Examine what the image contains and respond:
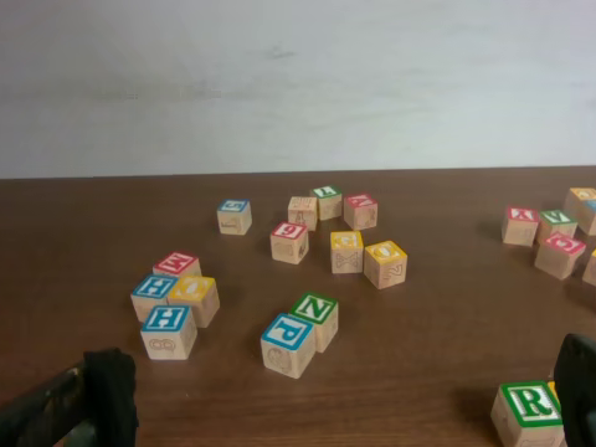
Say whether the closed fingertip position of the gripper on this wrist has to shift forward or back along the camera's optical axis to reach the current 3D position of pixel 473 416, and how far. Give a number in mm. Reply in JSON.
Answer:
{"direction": "forward", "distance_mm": 163}

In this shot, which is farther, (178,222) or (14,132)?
(14,132)

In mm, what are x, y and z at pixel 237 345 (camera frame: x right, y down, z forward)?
(-48, 99, 330)

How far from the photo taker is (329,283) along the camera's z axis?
1.281 ft

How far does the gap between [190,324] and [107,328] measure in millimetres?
87

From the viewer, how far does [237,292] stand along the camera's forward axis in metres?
0.39

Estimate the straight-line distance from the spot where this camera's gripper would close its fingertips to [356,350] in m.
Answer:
0.23

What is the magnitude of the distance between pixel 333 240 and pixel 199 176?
313 mm

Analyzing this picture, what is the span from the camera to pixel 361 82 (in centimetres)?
56.4

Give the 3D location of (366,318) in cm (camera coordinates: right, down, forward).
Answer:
(6.0, 8.2, 34.6)

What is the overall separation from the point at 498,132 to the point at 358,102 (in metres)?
0.22

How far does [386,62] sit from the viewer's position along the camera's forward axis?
21.62 inches

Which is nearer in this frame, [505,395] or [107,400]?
[107,400]

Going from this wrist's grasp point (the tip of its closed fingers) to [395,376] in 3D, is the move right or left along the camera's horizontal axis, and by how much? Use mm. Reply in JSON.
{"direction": "right", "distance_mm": 65}

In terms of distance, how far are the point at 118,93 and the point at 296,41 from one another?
264 millimetres

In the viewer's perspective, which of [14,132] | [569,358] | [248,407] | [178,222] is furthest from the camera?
[14,132]

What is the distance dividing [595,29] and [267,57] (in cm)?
44.8

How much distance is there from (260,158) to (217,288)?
0.936 feet

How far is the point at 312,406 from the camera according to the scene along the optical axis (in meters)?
0.28

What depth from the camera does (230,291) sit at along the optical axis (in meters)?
0.39

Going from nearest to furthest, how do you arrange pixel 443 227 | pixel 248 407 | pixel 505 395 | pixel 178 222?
pixel 505 395, pixel 248 407, pixel 443 227, pixel 178 222

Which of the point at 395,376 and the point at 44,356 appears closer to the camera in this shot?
the point at 395,376

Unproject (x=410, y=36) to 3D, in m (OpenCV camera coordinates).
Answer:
(0.152, -0.252, 0.531)

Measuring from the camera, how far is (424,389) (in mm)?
279

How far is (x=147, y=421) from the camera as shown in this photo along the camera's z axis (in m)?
0.28

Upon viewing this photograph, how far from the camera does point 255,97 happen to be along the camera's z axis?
22.97 inches

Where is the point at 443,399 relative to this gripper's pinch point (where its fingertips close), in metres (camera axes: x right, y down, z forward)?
(0.094, 0.088, 0.176)
